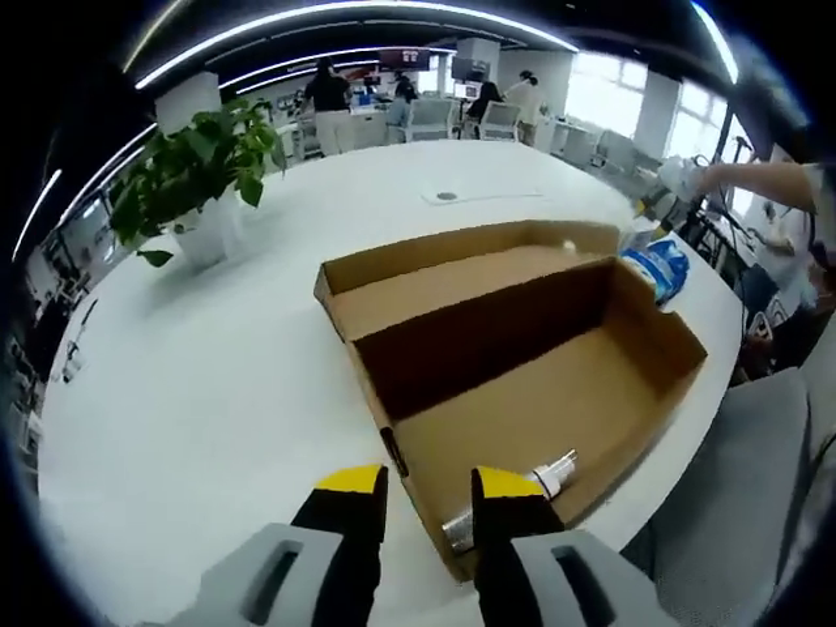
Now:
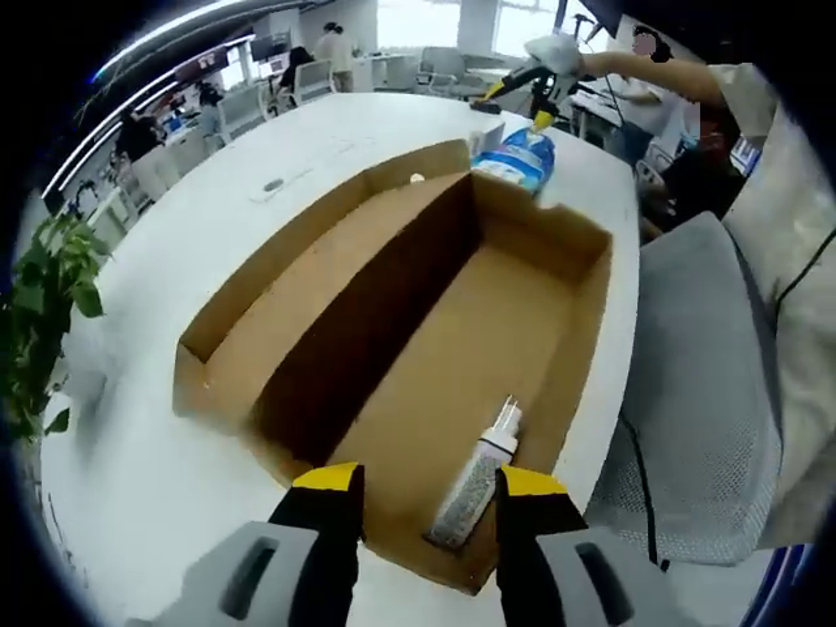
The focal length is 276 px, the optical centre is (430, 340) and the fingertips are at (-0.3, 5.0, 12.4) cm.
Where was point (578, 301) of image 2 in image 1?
[658, 403]
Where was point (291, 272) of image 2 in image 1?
[440, 267]
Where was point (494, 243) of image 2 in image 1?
[608, 329]
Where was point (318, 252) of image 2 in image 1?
[467, 263]
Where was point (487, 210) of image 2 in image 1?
[615, 297]
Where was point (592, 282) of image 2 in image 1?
[676, 390]
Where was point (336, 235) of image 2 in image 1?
[490, 259]
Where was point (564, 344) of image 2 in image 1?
[633, 434]
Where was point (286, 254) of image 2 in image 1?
[444, 252]
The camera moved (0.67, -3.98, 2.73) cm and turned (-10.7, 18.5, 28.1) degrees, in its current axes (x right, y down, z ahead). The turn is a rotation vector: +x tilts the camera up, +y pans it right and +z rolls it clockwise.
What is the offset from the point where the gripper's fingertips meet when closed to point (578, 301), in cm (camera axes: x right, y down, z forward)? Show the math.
Same point in image 1: (658, 403)
Lens distortion: too large to triangulate
Estimated depth ≈ 24.8 cm
Right of the camera ≈ 14.9 cm
Down from the camera ≈ -4.0 cm
From the fingertips = (right, down, depth) − fingertips = (14.9, -4.0, 24.8) − (-0.3, 5.0, 12.4) = (15.2, -9.0, 12.4) cm
Would closing now pinch that exact spot? no
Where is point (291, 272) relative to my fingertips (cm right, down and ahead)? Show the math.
Same point in image 1: (440, 267)
Lens distortion: too large to triangulate
Estimated depth ≈ 24.2 cm
Right of the camera ≈ -13.7 cm
Down from the camera ≈ -6.7 cm
From the fingertips = (right, down, depth) − fingertips = (-13.7, -6.7, 24.2) − (-0.3, 5.0, 12.4) = (-13.4, -11.7, 11.8) cm
Would closing now pinch that exact spot? no
